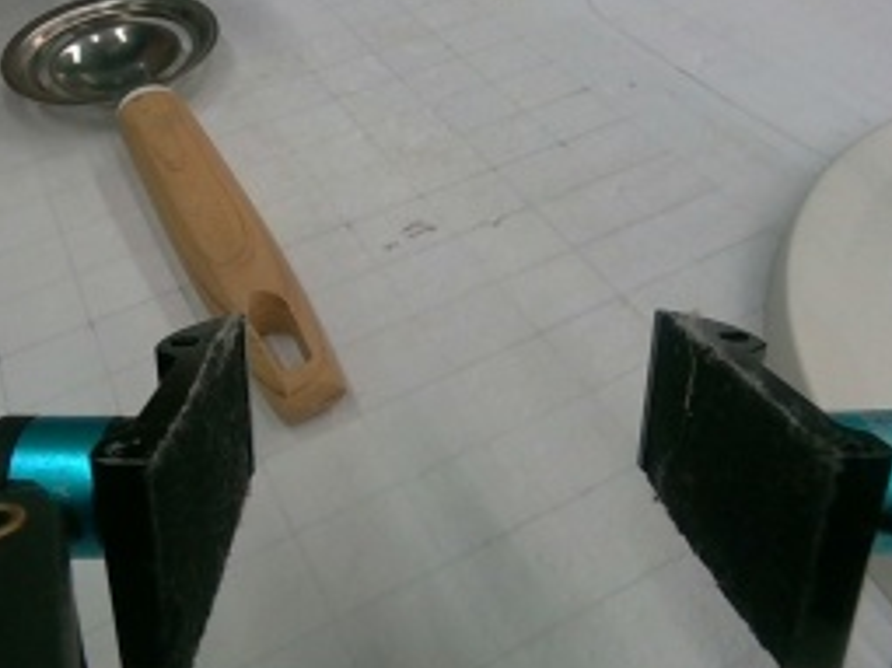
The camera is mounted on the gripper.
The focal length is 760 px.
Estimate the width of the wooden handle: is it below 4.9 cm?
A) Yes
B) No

A

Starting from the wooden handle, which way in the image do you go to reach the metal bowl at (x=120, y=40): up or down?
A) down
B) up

B

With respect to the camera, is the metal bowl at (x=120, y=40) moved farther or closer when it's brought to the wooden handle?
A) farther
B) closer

B

